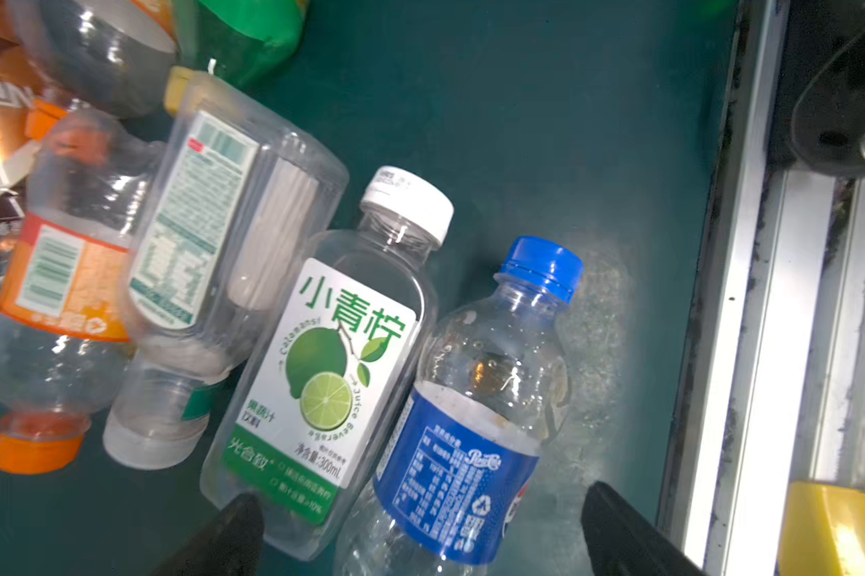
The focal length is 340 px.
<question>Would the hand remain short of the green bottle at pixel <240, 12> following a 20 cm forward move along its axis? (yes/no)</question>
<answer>no</answer>
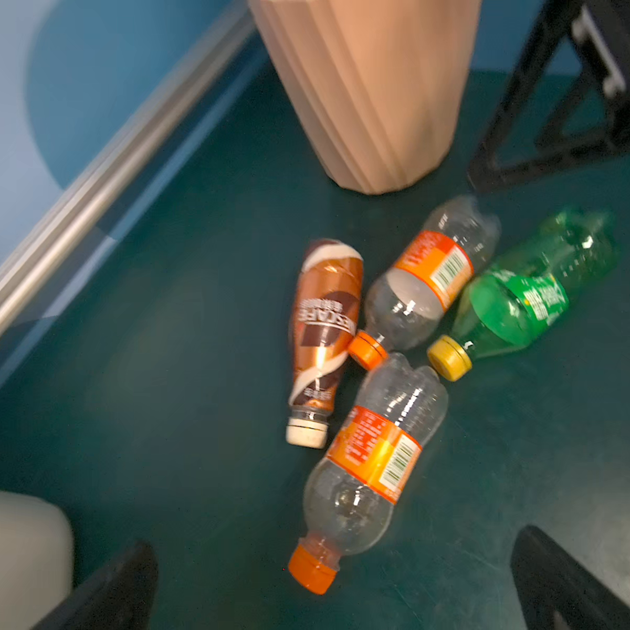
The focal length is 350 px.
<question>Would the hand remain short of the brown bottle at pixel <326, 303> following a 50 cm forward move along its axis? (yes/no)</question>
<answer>no</answer>
